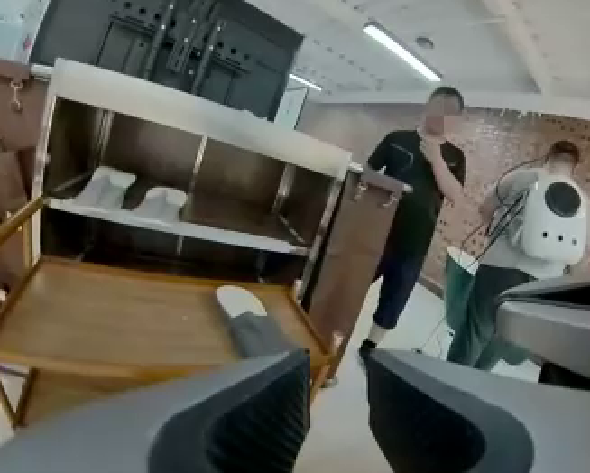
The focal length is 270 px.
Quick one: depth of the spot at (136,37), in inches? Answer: 36.3
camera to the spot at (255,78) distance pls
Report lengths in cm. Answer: 129.4
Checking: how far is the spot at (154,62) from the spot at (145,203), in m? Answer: 0.676
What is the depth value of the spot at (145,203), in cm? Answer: 68.9
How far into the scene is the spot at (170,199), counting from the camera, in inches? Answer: 28.5
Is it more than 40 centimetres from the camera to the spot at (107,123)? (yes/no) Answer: yes
